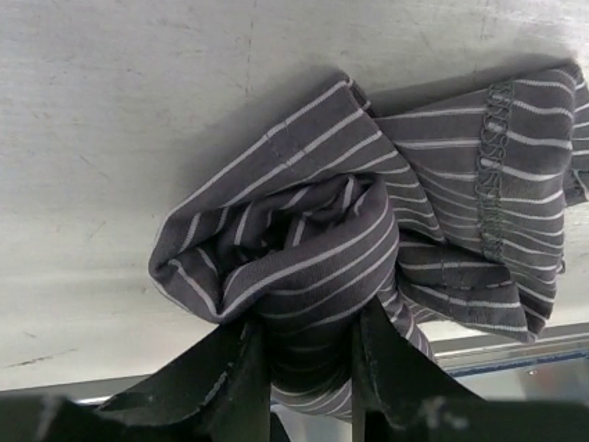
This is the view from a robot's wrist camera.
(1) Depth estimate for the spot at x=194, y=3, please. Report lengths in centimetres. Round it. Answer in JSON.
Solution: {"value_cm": 8}
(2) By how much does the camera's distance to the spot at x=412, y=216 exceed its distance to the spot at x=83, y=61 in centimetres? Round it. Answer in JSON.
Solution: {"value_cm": 5}
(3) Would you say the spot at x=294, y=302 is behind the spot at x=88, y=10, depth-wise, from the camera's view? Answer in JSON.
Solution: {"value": true}
